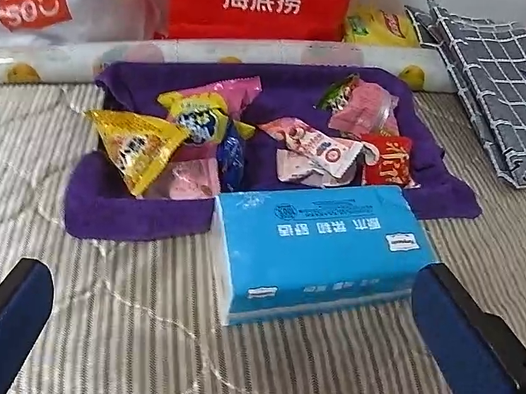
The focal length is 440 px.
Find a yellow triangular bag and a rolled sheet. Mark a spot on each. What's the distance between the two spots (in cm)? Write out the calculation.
Yellow triangular bag: at (136, 149), depth ~ 35.3 cm
Rolled sheet: at (55, 68), depth ~ 47.5 cm
Offset in the image plane ~ 15.9 cm
Depth offset = 47.5 - 35.3 = 12.2 cm
Distance = sqrt(offset in the image plane**2 + depth offset**2) = sqrt(15.9**2 + 12.2**2) = 20.0 cm
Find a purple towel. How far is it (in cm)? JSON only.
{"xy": [112, 212], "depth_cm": 33.2}
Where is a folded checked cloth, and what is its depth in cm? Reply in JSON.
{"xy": [515, 99], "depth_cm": 51.4}
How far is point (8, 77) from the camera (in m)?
0.468
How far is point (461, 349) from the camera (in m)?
0.080
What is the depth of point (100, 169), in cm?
35.4
